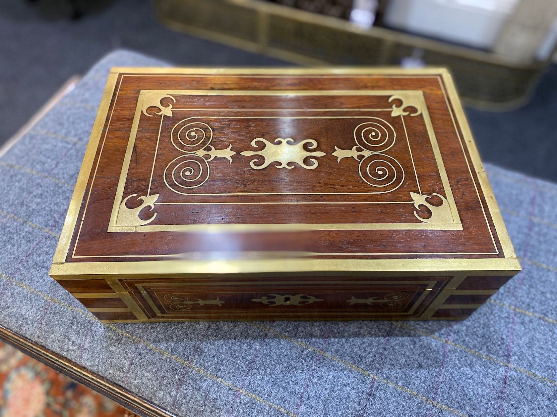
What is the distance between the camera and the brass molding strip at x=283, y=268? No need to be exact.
About 0.43 m.
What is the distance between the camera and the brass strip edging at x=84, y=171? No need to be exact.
About 0.48 m.
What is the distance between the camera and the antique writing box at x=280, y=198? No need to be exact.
About 0.47 m.
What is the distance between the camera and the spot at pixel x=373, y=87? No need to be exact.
About 0.56 m.
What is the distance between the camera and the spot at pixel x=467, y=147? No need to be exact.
About 0.51 m.
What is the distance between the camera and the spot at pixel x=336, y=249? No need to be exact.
About 0.44 m.
